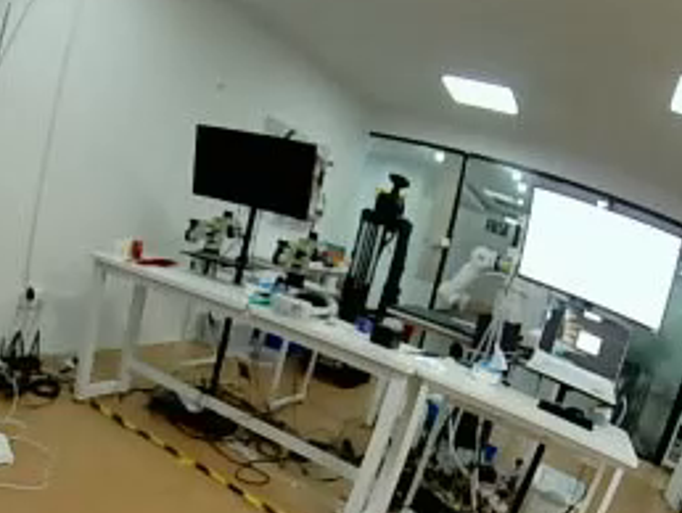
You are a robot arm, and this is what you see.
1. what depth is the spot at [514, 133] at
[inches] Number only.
214.6
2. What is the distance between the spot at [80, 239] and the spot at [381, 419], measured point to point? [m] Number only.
2.094
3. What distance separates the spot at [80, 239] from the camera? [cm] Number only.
295.6
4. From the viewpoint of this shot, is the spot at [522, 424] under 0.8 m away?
No
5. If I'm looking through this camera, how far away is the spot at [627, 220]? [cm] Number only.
189.7
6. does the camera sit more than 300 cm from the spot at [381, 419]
No
